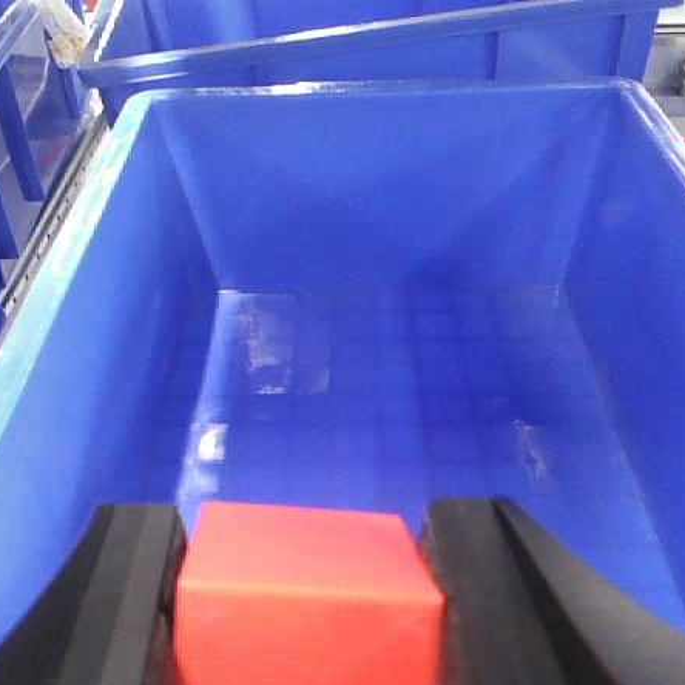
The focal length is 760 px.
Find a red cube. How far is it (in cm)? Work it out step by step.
Location: (310, 608)
Edge pixels: (176, 621), (442, 621)
Span in the image = 442 - 176 = 266 px
Actual span ≈ 3.2 cm
Distance = focal length × actual span / span in the image = 760 × 3.2 / 266 = 9.1 cm
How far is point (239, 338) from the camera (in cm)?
60.1
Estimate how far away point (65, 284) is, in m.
0.38
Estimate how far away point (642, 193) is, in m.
0.48
